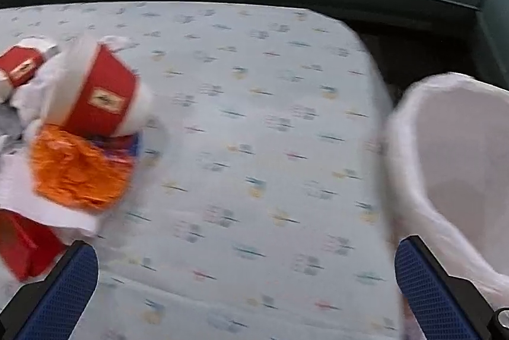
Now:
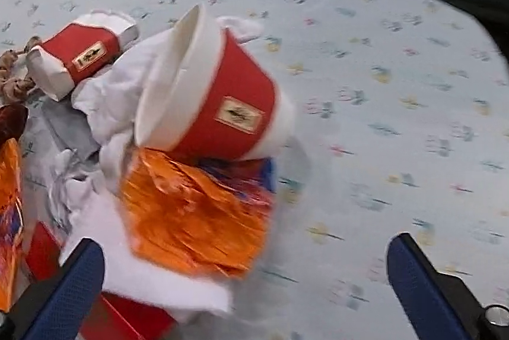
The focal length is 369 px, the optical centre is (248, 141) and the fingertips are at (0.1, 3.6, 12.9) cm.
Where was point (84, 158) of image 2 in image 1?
[15, 139]
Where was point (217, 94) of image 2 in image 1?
[90, 85]
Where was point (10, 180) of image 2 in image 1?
out of view
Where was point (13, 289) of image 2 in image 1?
out of view
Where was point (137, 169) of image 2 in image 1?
[40, 137]
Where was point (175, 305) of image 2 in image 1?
[57, 225]
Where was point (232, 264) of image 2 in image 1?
[97, 199]
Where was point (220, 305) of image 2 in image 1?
[88, 227]
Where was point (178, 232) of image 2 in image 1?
[63, 178]
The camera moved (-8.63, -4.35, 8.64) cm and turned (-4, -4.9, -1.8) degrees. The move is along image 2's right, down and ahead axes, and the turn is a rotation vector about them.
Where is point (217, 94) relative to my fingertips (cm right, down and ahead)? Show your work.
Match in image 1: (90, 85)
Lens distortion: too large to triangulate
Estimated depth ≈ 19.6 cm
Right of the camera = (x − centre x) × depth ÷ focal length = (217 − 248) × 19.6 ÷ 369 = -1.6 cm
Down from the camera = (y − centre y) × depth ÷ focal length = (94 − 141) × 19.6 ÷ 369 = -2.5 cm
From the fingertips = (right, down, depth) − fingertips = (-1.6, -2.5, 19.6) − (0.1, 3.6, 12.9) = (-1.7, -6.1, 6.7) cm
If I closed now, would that point be between the fingertips? no
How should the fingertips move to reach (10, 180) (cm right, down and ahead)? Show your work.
Match in image 1: out of view, so can't triangulate
Estimated depth ≈ 23.6 cm
Right of the camera ≈ -18.0 cm
Down from the camera ≈ 2.9 cm
From the fingertips = (right, down, depth) − fingertips = (-18.0, 2.9, 23.6) − (0.1, 3.6, 12.9) = (-18.1, -0.7, 10.7) cm
If I closed now, would that point be between the fingertips? no
